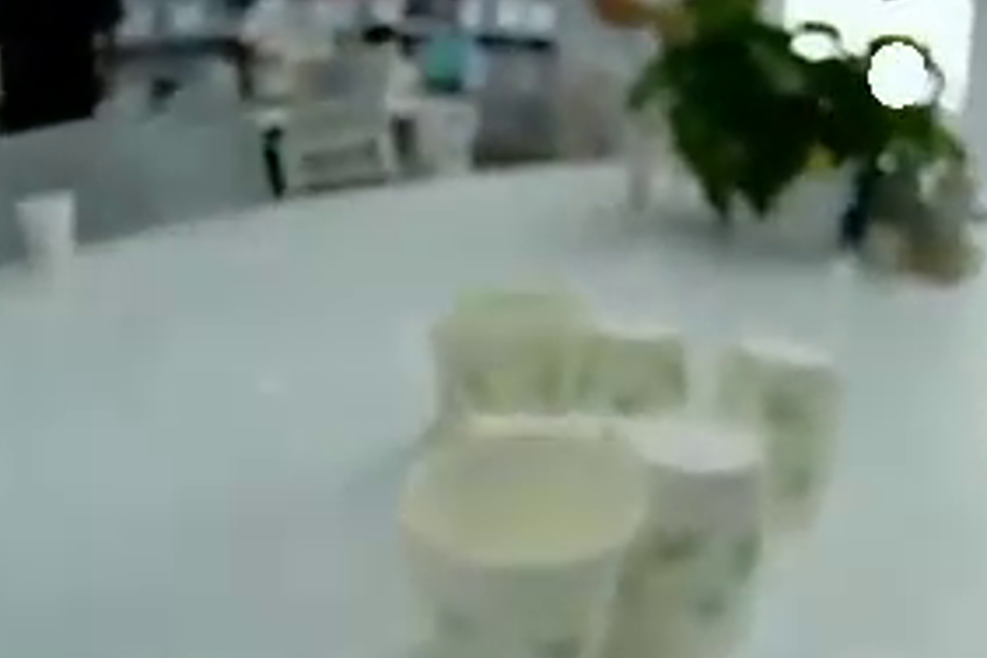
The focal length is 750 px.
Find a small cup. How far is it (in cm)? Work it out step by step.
Location: (631, 362)
Endpoints: (579, 369), (684, 369)
Span in pixels = 684 - 579 = 105 px
True span ≈ 5.0 cm
Distance from the camera = focal length * true span / span in pixels = 750 * 5.0 / 105 = 35.7 cm
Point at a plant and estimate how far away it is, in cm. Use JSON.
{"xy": [764, 99], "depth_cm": 75.2}
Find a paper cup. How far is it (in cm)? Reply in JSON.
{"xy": [694, 565], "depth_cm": 24.3}
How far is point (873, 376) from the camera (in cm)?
53.5
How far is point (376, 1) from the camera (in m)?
5.433
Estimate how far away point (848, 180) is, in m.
0.826
